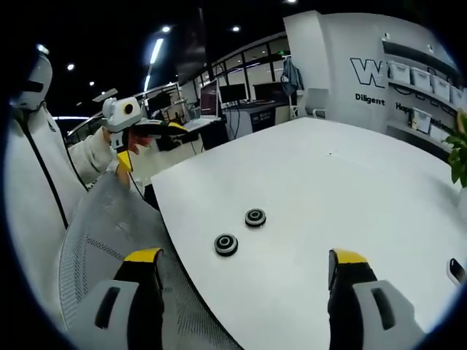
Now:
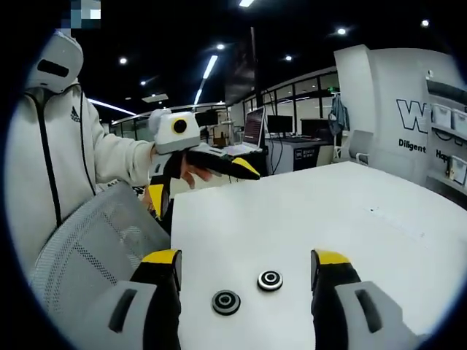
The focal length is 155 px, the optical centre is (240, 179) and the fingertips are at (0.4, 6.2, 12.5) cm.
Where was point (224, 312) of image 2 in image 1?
[226, 252]
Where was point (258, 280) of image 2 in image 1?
[245, 218]
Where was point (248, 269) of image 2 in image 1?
[235, 213]
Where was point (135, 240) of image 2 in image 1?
[133, 222]
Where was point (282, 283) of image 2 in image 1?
[265, 218]
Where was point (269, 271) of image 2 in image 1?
[253, 210]
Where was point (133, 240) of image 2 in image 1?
[131, 222]
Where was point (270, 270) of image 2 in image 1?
[253, 209]
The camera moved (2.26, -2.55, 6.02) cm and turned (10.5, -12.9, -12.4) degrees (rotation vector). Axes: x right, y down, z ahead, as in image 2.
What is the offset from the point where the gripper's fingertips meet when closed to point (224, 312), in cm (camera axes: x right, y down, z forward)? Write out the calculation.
Match in image 1: (226, 252)
Lens distortion: too large to triangulate
Depth ~ 16.3 cm
Right of the camera ~ -2.4 cm
Down from the camera ~ 19.4 cm
Offset = (right, down, depth) - fingertips = (-2.4, 19.4, 16.3) - (0.4, 6.2, 12.5) = (-2.8, 13.2, 3.8) cm
Between the fingers? no
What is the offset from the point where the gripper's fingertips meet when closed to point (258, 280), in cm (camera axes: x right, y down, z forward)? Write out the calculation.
Match in image 1: (245, 218)
Lens distortion: too large to triangulate
Depth ~ 21.6 cm
Right of the camera ~ 3.0 cm
Down from the camera ~ 16.7 cm
Offset = (right, down, depth) - fingertips = (3.0, 16.7, 21.6) - (0.4, 6.2, 12.5) = (2.6, 10.5, 9.1) cm
Between the fingers? no
